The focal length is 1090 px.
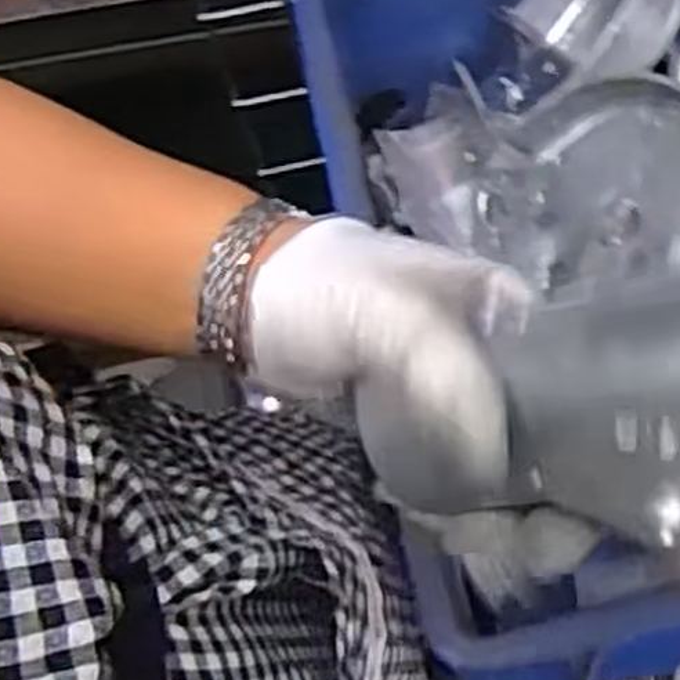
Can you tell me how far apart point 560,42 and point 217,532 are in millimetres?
381

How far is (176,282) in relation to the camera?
1.136 ft

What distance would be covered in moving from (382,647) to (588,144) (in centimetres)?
25.3

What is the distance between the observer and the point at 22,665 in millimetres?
250

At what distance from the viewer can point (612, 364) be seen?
238mm

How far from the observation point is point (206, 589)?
0.374m

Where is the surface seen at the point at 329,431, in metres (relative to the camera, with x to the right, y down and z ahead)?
(-0.004, 0.047, 0.574)

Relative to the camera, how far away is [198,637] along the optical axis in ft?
1.226

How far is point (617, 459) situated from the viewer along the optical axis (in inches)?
9.89

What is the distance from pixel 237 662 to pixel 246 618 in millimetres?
26

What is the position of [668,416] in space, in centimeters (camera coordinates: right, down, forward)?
(7.1, 1.7, 23.1)

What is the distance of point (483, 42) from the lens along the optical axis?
696 mm

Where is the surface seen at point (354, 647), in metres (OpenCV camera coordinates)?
(0.007, 0.111, 0.406)

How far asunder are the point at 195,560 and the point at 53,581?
0.385ft

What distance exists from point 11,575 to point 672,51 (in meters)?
0.397

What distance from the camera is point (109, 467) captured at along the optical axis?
0.405 metres

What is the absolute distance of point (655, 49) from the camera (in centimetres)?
50.4
